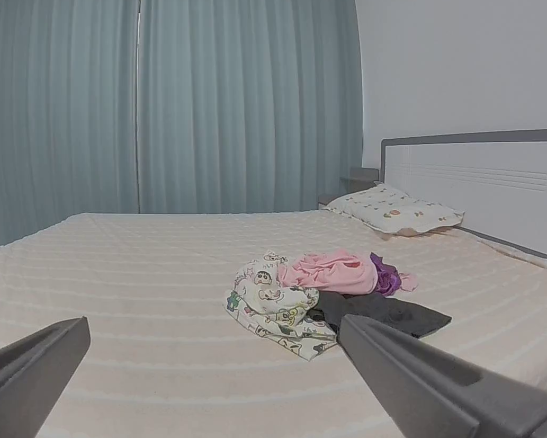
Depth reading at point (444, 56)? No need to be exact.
121 centimeters
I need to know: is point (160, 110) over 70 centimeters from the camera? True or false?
true
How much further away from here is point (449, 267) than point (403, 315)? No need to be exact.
27 centimeters
